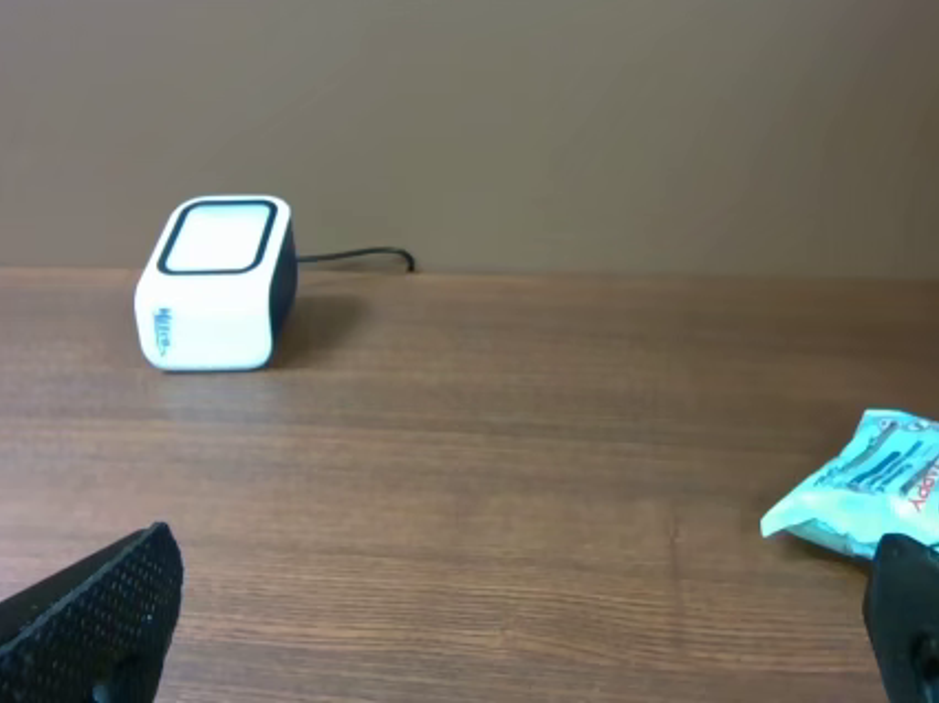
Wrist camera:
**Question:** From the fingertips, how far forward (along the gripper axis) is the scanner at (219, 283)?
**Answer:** 36.6 cm

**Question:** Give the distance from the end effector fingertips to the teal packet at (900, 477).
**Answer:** 31.0 cm

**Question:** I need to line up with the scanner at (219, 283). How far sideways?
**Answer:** left 20.5 cm

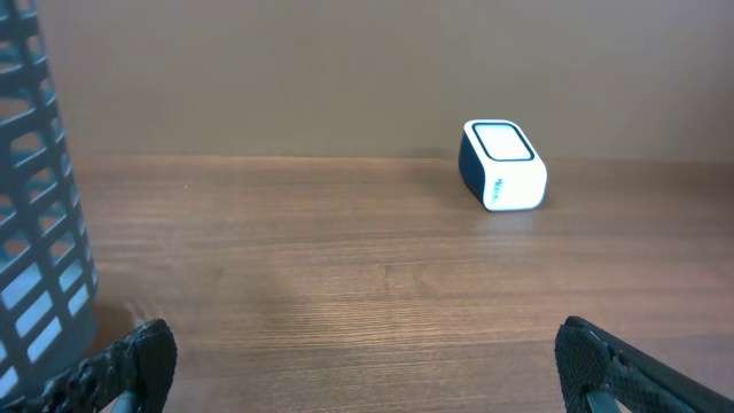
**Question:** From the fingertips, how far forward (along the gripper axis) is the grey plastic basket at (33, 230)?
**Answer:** 11.0 cm

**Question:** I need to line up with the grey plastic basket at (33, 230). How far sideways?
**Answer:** left 18.9 cm

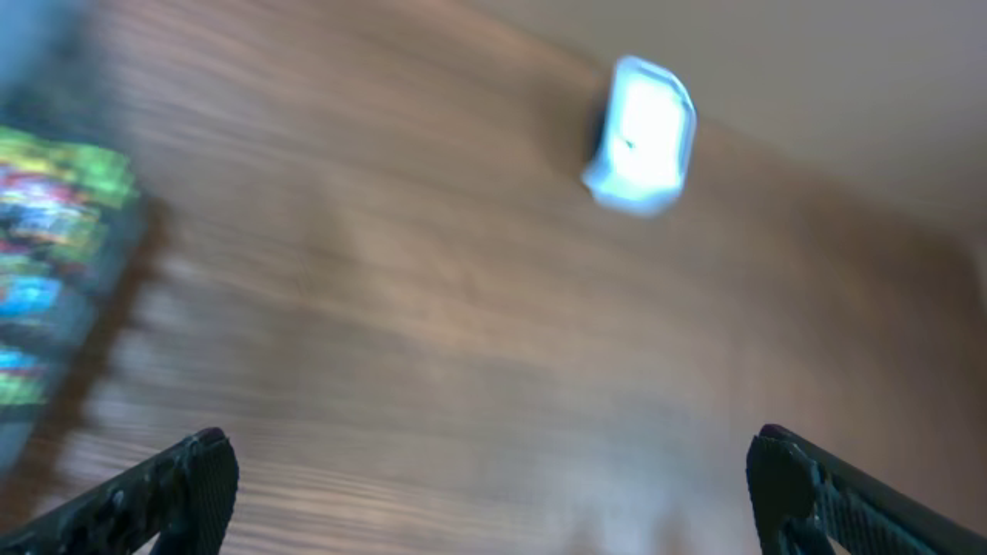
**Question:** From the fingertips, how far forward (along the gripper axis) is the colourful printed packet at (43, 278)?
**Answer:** 20.3 cm

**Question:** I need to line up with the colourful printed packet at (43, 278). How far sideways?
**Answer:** left 27.8 cm

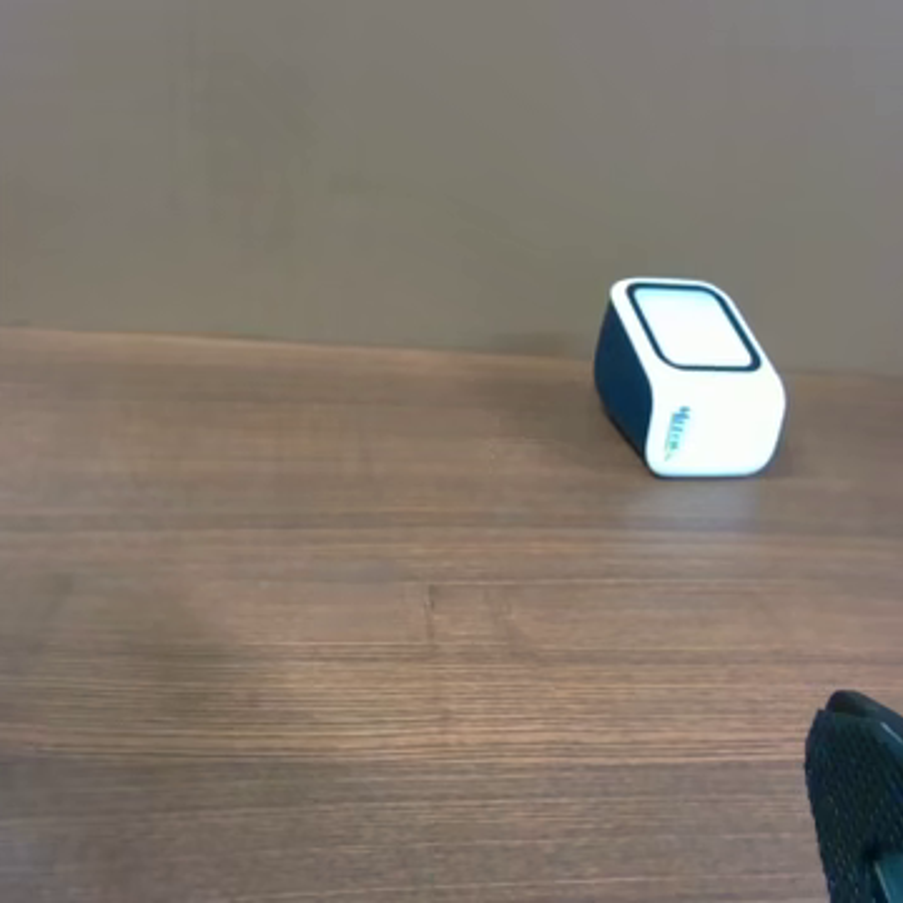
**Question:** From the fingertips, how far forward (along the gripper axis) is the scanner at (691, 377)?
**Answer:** 38.4 cm

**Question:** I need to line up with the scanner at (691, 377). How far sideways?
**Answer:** right 17.4 cm

